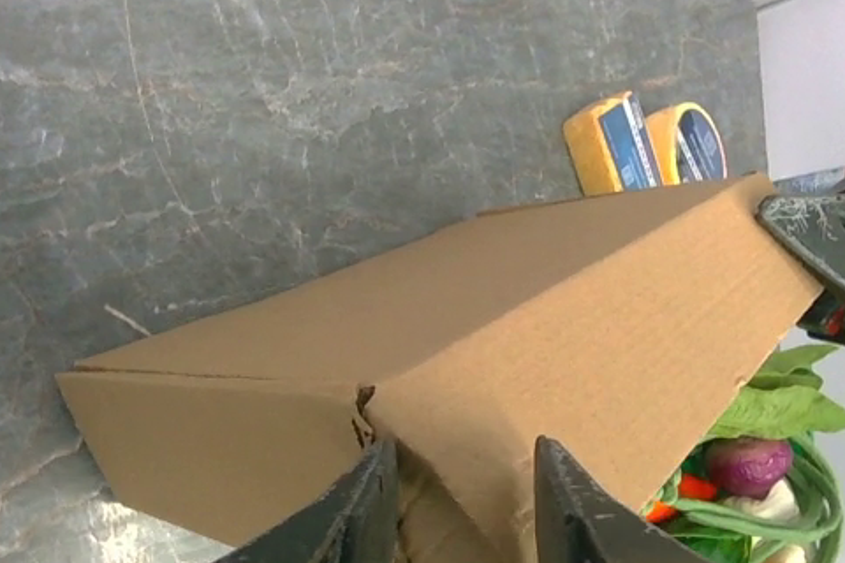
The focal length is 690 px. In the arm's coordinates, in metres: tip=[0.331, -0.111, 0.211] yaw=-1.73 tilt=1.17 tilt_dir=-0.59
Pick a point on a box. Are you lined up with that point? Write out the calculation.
Box: at (601, 324)
Where the gripper would land if it went straight down: (463, 452)
Offset right in the image ≈ 0.057 m
Offset up in the image ≈ 0.036 m
Image right, in the arm's axes = (cos(yaw), sin(yaw)) = (cos(-1.73), sin(-1.73)) = (-0.159, -0.987)
Image up, in the arm's axes = (-sin(yaw), cos(yaw)) = (0.987, -0.159)
Move = offset right × image right + offset up × image up = 0.057 × (-0.159, -0.987) + 0.036 × (0.987, -0.159) = (0.026, -0.062) m
Goal = tip + move = (0.331, -0.111) + (0.026, -0.062) = (0.357, -0.173) m
Length of the move = √(0.026² + (-0.062)²) = 0.067 m
Lined up (within 0.02 m)? 0.067 ≥ 0.02, so no
